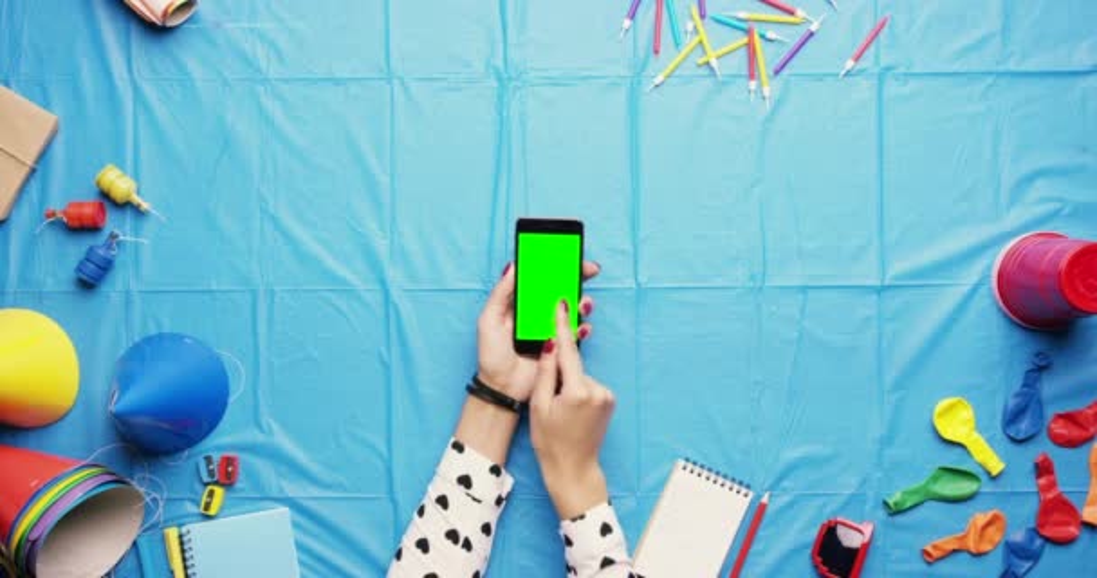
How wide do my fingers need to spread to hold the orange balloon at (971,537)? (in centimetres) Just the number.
3.7
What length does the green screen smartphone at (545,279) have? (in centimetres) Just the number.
14.4
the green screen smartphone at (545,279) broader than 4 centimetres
Yep.
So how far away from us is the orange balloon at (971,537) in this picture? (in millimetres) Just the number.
1363
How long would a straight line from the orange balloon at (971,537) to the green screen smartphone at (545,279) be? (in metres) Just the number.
0.538
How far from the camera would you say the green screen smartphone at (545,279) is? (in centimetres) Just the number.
132.4
